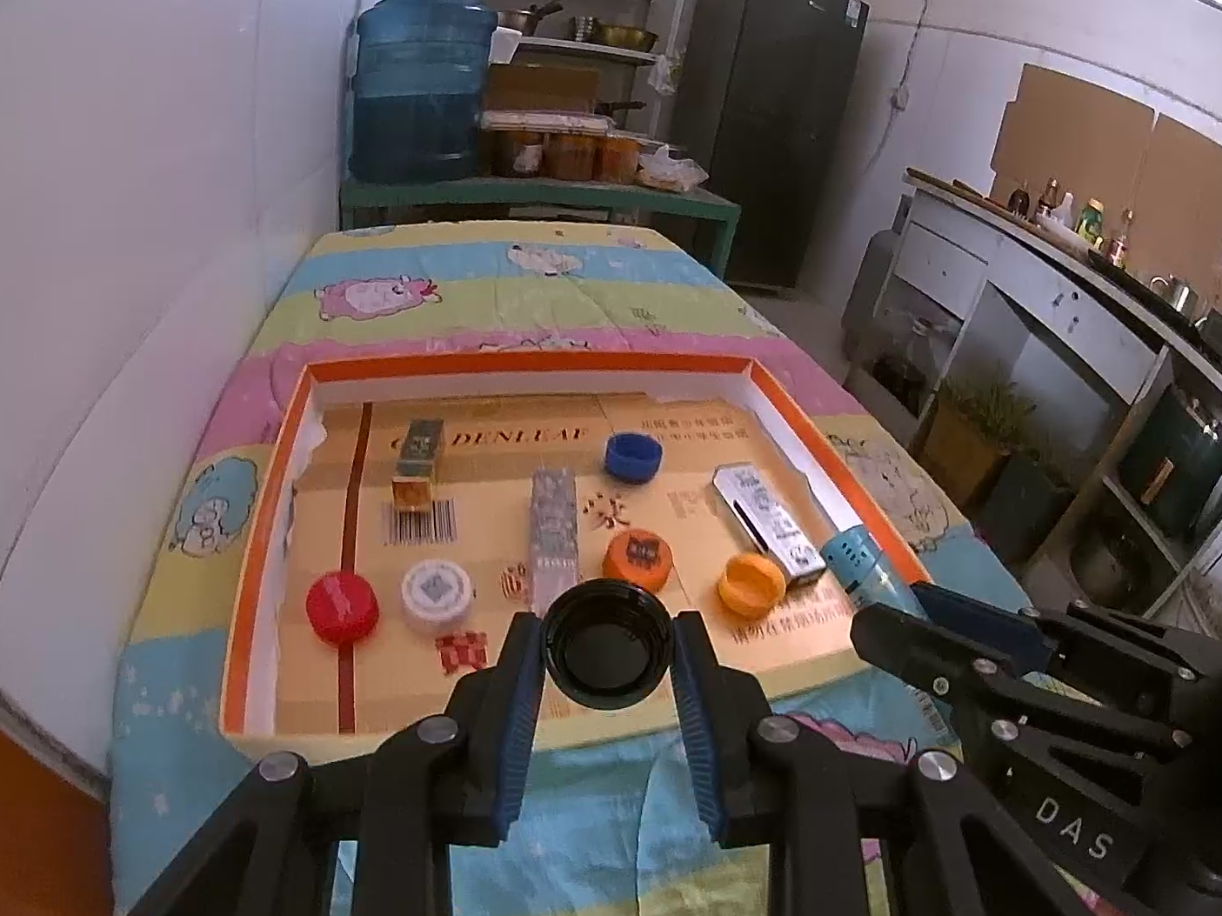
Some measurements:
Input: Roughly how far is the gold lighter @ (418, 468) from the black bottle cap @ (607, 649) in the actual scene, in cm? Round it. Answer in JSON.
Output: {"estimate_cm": 15}
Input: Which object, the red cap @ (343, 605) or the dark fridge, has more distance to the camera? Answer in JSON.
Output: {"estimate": "dark fridge"}
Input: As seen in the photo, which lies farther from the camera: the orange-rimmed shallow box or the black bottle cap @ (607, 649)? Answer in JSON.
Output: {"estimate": "orange-rimmed shallow box"}
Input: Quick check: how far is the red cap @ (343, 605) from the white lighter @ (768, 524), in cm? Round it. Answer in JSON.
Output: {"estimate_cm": 20}
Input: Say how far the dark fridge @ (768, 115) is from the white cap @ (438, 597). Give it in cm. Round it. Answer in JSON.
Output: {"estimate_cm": 216}
